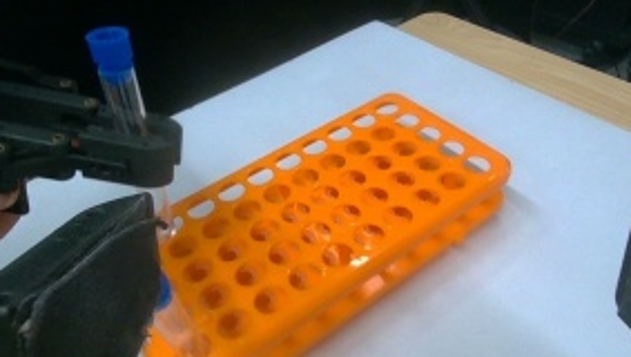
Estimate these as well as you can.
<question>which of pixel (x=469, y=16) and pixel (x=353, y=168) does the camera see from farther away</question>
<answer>pixel (x=469, y=16)</answer>
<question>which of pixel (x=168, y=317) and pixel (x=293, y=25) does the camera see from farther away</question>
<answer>pixel (x=293, y=25)</answer>
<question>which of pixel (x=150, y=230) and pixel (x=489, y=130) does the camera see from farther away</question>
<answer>pixel (x=489, y=130)</answer>
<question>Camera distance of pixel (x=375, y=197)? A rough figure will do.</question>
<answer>approximately 31 cm</answer>
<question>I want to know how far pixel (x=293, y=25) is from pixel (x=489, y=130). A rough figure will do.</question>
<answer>approximately 104 cm</answer>
